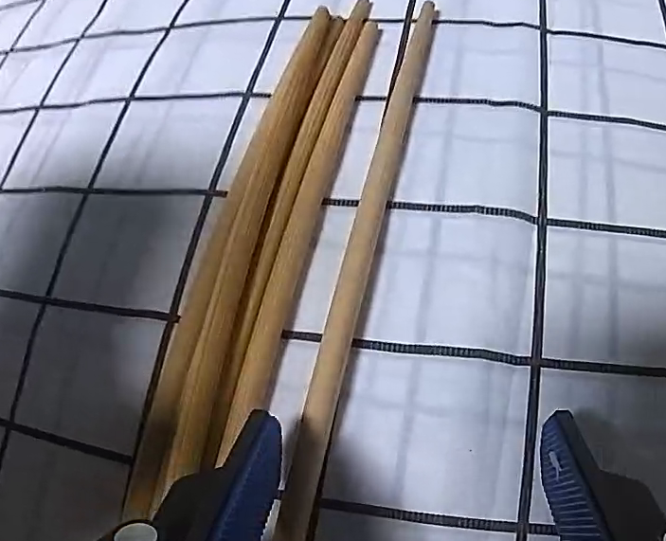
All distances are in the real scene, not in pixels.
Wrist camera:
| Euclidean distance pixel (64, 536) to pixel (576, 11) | 0.230 m |
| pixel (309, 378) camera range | 0.138 m |
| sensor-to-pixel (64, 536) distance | 0.130 m |
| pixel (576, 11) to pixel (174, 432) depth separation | 0.046 m |
